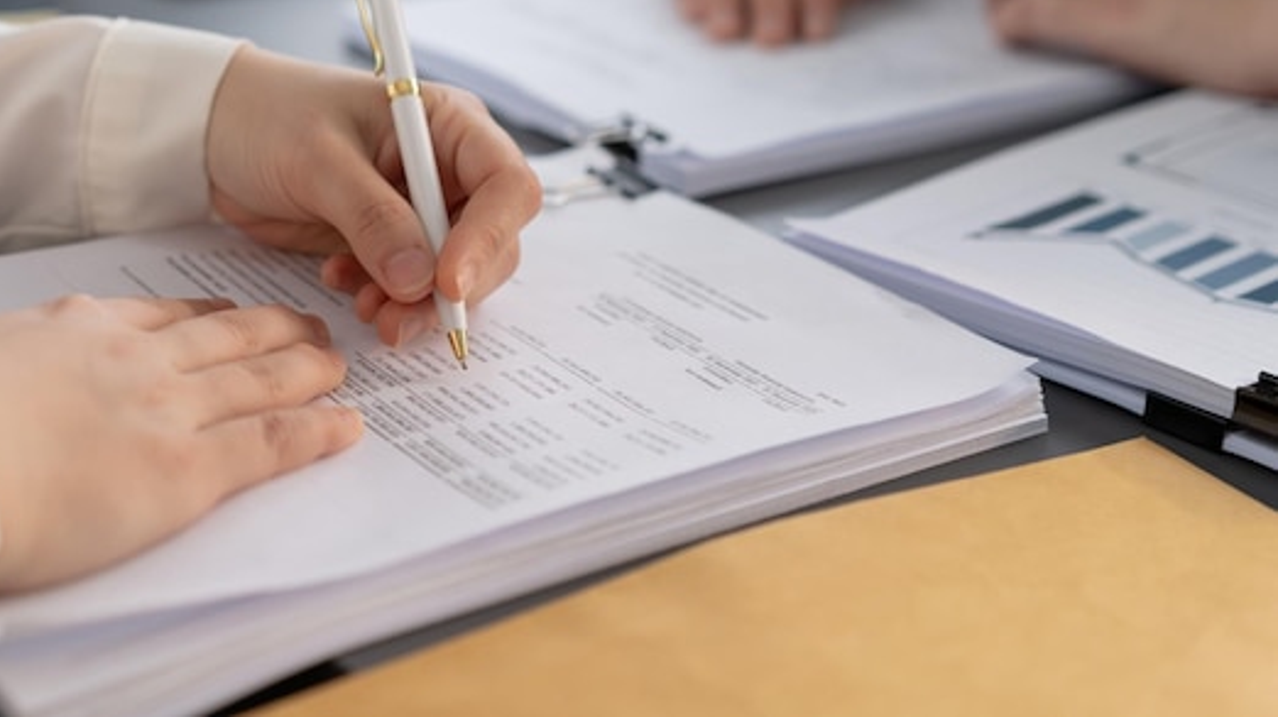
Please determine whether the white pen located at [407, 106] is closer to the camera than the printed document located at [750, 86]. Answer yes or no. Yes.
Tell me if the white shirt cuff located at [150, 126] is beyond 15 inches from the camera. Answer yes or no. Yes.
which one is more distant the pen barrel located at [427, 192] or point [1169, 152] Between the pen barrel located at [427, 192] and point [1169, 152], the greater distance from the camera belongs to point [1169, 152].
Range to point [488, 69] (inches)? The distance between the lens and point [488, 69] is 39.6 inches.
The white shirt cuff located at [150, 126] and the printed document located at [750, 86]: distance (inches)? The distance of the white shirt cuff located at [150, 126] from the printed document located at [750, 86] is about 9.9 inches.
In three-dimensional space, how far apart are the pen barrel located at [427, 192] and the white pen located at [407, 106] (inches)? The vector from the pen barrel located at [427, 192] to the white pen located at [407, 106] has a length of 1.0 inches.
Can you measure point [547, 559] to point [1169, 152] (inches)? The actual distance between point [547, 559] and point [1169, 152] is close to 13.8 inches.
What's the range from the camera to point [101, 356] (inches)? The depth of point [101, 356] is 28.4 inches.
